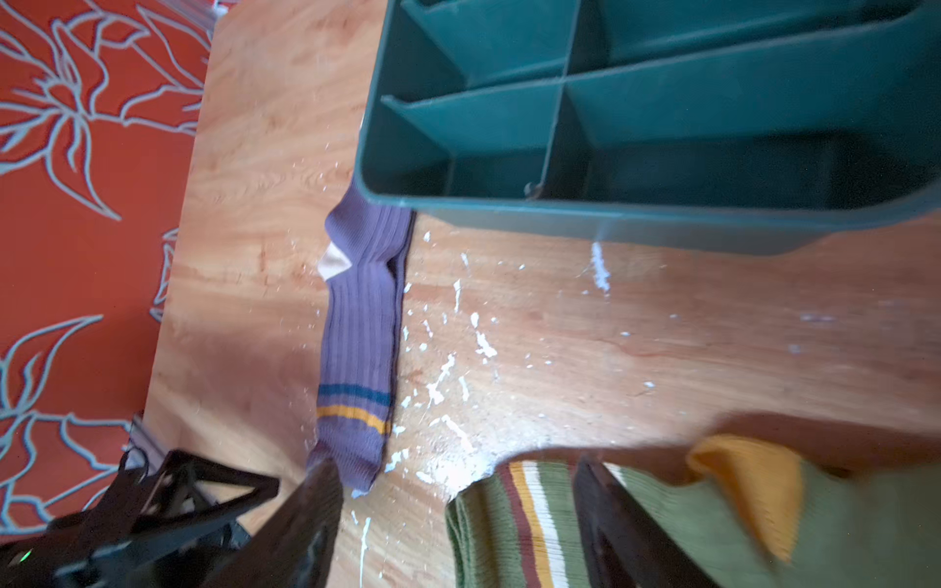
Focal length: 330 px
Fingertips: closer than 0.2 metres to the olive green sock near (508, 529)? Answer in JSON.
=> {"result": true}
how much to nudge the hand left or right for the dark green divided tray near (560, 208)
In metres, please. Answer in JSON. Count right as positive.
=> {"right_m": 0.041}
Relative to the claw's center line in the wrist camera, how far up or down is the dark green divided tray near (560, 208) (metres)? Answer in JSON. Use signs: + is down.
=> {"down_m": -0.054}
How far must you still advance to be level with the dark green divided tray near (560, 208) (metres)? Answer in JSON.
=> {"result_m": 0.066}
